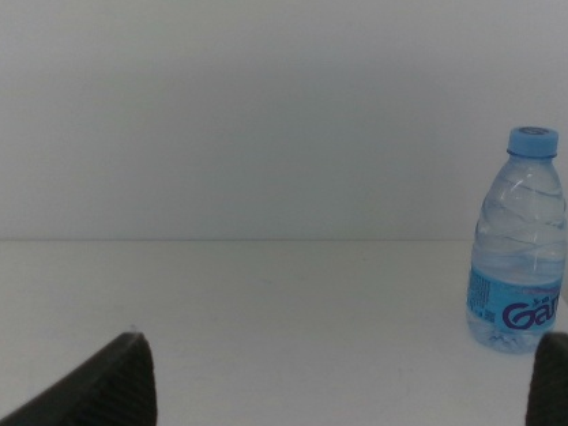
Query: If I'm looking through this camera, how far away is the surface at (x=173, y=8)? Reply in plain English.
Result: 57.7 cm.
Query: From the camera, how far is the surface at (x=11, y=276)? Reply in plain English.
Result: The depth is 58.9 cm.
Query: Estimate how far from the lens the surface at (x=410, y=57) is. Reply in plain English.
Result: Close to 58.1 cm.
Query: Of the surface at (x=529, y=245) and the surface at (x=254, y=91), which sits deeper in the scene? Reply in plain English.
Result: It would be the surface at (x=254, y=91).
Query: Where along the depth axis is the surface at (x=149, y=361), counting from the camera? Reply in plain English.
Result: About 11.6 cm.
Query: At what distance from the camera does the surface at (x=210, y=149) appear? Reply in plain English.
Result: Roughly 62.9 cm from the viewpoint.
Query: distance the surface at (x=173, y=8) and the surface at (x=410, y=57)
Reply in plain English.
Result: Roughly 22.6 cm in a straight line.
